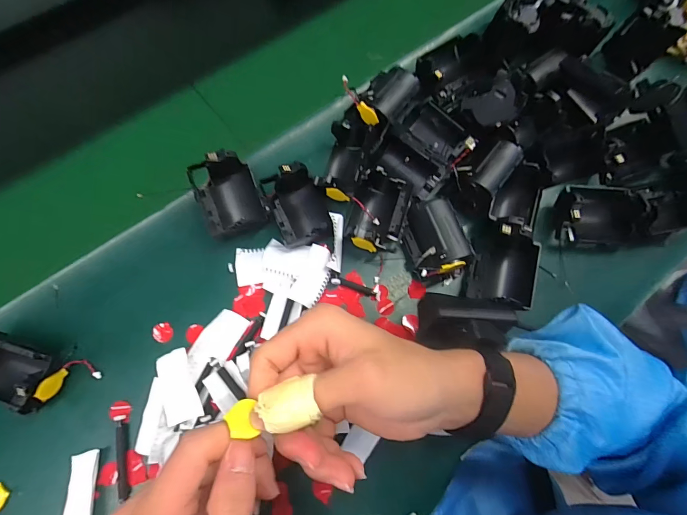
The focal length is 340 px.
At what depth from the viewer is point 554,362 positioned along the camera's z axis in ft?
0.831

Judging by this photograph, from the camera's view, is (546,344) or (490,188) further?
(490,188)

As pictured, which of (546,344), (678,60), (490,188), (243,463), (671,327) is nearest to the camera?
(243,463)

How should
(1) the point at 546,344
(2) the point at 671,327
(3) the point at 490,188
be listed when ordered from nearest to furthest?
(1) the point at 546,344, (3) the point at 490,188, (2) the point at 671,327

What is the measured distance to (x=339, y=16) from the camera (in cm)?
42.7

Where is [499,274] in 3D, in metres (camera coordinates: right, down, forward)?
(0.147, 0.016, 0.321)

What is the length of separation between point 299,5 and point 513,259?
1.615ft

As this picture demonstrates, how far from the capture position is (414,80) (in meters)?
0.354

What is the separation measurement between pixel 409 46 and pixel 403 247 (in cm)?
25.9

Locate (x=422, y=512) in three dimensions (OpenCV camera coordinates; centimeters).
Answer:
(6.4, 20.6, 27.6)

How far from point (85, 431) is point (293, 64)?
42.0 centimetres

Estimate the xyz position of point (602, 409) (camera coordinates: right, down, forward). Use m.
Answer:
(0.177, 0.104, 0.233)

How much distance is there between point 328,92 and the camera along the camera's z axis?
0.400 meters

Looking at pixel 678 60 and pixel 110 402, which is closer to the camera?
pixel 110 402

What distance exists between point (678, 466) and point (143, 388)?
401 millimetres

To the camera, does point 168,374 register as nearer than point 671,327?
Yes

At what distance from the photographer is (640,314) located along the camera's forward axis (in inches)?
25.18

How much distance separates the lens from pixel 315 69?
0.407 meters

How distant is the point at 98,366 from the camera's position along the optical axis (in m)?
0.293

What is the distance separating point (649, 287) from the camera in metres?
0.330

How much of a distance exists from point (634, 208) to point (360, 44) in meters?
0.349

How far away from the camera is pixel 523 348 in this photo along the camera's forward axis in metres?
0.273

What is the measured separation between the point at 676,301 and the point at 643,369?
457 millimetres
